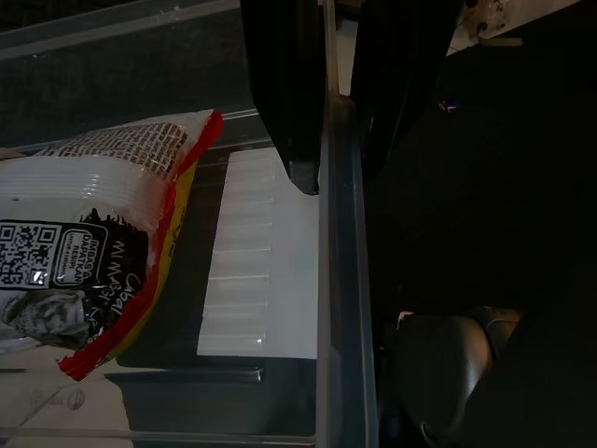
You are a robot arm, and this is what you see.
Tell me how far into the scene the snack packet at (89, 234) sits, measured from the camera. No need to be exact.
Estimated at 4 inches.
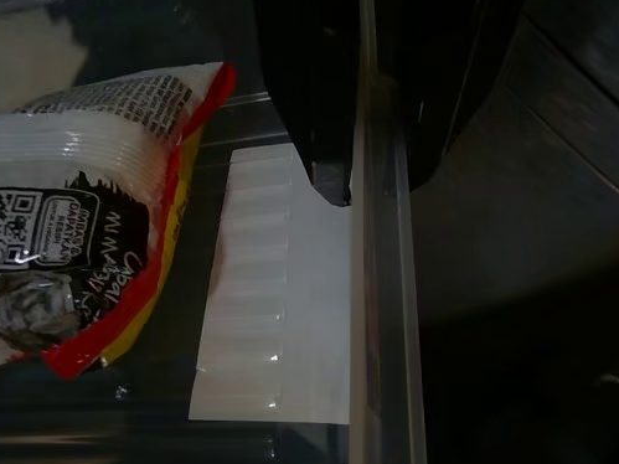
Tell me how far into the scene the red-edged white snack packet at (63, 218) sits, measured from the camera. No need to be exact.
Estimated at 4 inches.
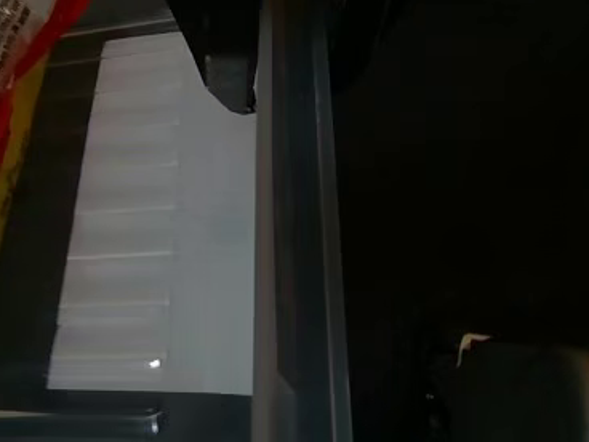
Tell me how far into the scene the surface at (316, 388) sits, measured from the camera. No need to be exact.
Estimated at 3 inches.
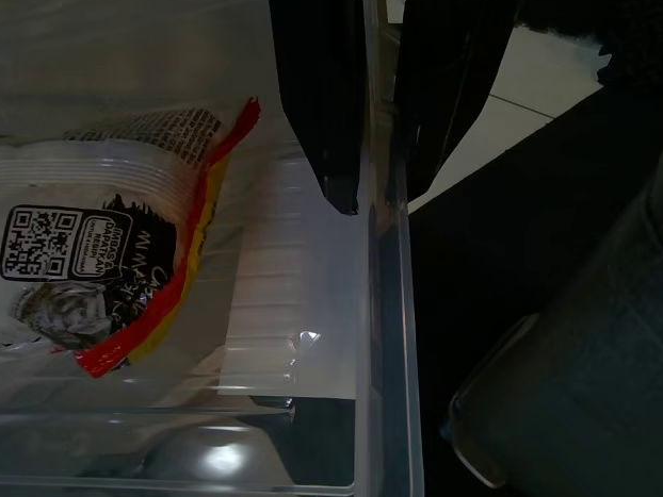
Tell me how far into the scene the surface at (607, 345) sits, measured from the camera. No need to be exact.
Estimated at 7 inches.
